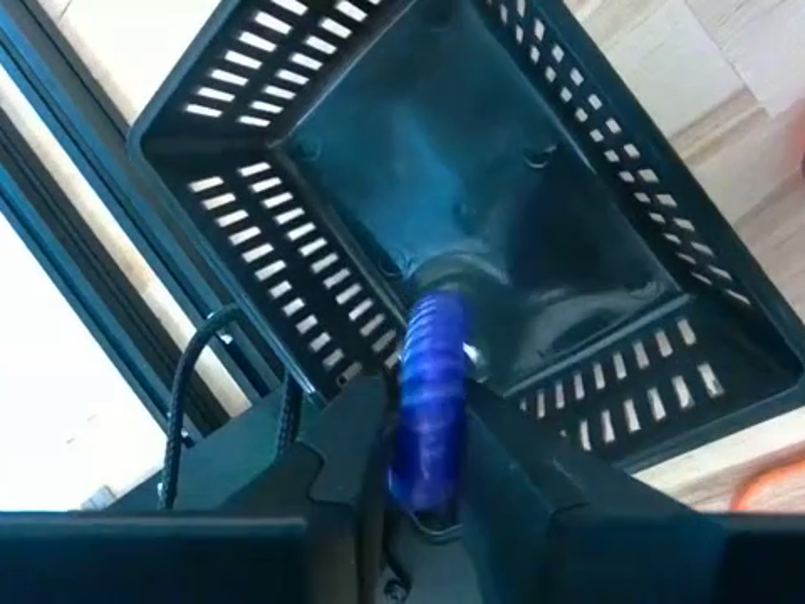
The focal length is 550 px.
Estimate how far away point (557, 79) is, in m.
0.148
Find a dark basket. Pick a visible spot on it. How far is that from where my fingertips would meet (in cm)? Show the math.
Where the fingertips would meet: at (409, 401), depth ≈ 11.0 cm
Dark basket: at (394, 148), depth ≈ 18.6 cm
Forward = object depth − fingertip depth = 18.6 − 11.0 = 7.6 cm
Right of the fingertips ≈ 0.2 cm
Down from the fingertips ≈ -7.3 cm
Total distance = √(forward² + right² + down²) = √(7.6² + 0.2² + (-7.3)²) = 10.5 cm
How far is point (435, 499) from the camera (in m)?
0.085
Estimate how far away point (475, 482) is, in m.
0.080
